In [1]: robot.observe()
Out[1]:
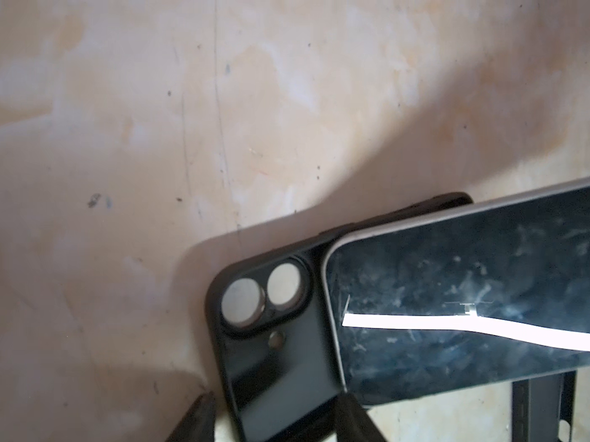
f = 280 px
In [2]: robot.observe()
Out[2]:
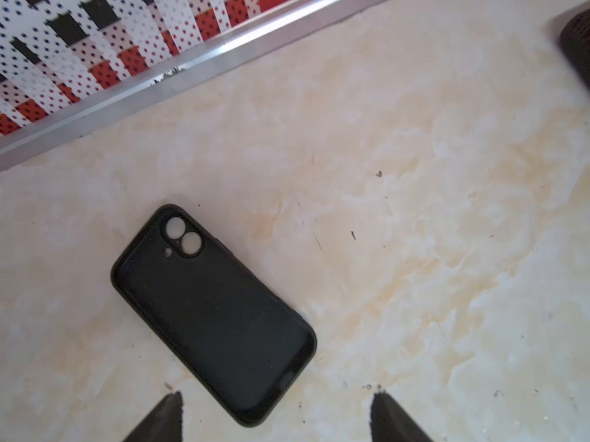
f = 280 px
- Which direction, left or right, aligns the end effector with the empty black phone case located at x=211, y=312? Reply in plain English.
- The empty black phone case located at x=211, y=312? left.
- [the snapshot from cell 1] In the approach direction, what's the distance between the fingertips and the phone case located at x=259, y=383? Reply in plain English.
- Roughly 0.012 m ahead of the tips.
